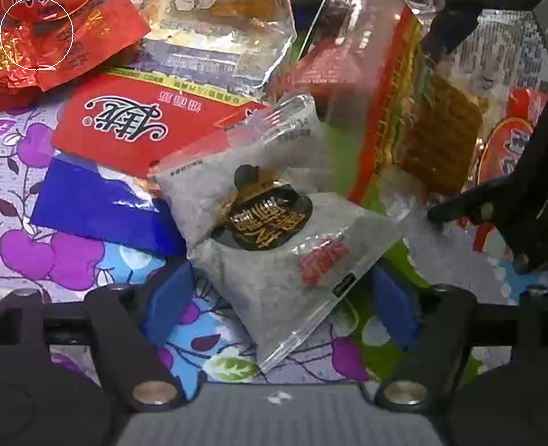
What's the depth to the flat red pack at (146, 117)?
7 inches.
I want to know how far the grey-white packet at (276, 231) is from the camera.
6 inches.
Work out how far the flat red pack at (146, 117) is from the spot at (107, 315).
5 inches.
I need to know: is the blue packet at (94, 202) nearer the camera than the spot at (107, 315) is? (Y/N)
N.
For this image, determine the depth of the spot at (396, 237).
6 inches.
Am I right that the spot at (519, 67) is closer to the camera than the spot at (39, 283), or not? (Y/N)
N.
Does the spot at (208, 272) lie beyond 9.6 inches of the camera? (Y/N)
N.
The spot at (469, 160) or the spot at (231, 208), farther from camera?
The spot at (469, 160).
